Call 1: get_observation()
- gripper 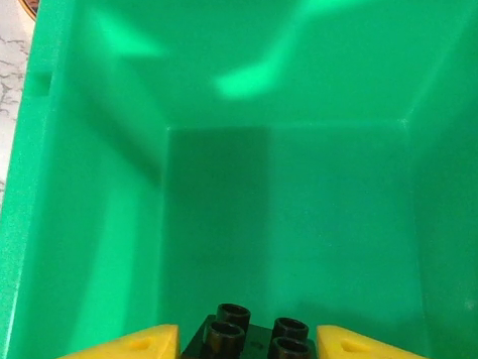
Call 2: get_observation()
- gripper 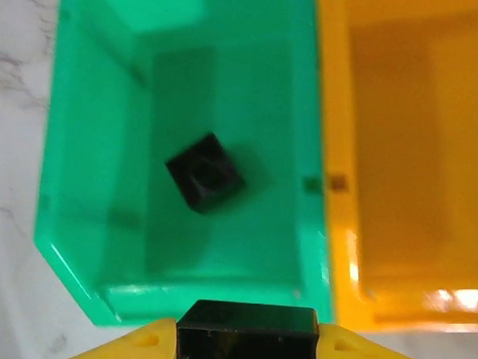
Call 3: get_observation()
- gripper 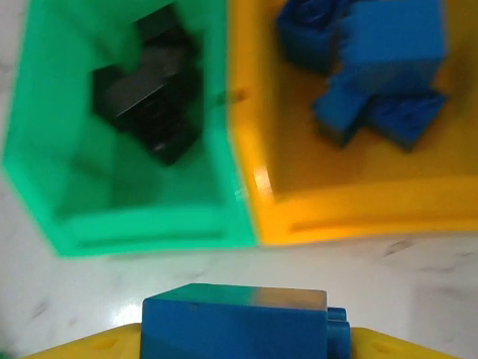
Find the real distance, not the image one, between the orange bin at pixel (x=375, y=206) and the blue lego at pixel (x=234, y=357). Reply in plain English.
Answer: The distance separating the orange bin at pixel (x=375, y=206) and the blue lego at pixel (x=234, y=357) is roughly 117 mm.
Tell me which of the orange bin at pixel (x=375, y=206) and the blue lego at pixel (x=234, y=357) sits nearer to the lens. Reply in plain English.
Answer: Of the orange bin at pixel (x=375, y=206) and the blue lego at pixel (x=234, y=357), nearest the camera position is the blue lego.
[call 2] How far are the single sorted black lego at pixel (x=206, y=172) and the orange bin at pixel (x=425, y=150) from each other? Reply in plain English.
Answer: A straight line from the single sorted black lego at pixel (x=206, y=172) to the orange bin at pixel (x=425, y=150) would be 115 mm long.
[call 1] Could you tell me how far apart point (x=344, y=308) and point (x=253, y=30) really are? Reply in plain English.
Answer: Straight-line distance, point (x=344, y=308) to point (x=253, y=30): 98 mm.
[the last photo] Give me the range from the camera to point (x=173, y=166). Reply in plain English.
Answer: From where the picture was taken, point (x=173, y=166) is about 257 mm away.
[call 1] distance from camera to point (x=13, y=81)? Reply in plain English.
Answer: The estimated depth of point (x=13, y=81) from the camera is 194 mm.
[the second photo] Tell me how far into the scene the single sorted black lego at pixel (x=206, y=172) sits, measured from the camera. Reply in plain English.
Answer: In camera coordinates, the single sorted black lego at pixel (x=206, y=172) has a depth of 210 mm.
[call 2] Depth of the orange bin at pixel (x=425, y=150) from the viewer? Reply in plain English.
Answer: In camera coordinates, the orange bin at pixel (x=425, y=150) has a depth of 207 mm.
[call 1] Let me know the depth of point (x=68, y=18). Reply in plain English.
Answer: Point (x=68, y=18) is at a depth of 99 mm.
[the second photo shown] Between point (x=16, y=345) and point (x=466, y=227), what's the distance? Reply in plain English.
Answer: As the crow flies, point (x=16, y=345) to point (x=466, y=227) is 267 mm.
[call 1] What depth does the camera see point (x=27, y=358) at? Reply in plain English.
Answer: Looking through the camera, point (x=27, y=358) is about 79 mm away.
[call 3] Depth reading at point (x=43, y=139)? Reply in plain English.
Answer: The distance between the lens and point (x=43, y=139) is 216 mm.
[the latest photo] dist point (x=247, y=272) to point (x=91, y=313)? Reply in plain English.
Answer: The actual distance between point (x=247, y=272) and point (x=91, y=313) is close to 104 mm.
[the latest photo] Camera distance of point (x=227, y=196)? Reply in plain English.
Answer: Seen from the camera, point (x=227, y=196) lies at a depth of 186 mm.
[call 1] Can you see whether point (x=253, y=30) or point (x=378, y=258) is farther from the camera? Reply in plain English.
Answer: Of the two, point (x=253, y=30) and point (x=378, y=258), the farther is point (x=378, y=258).
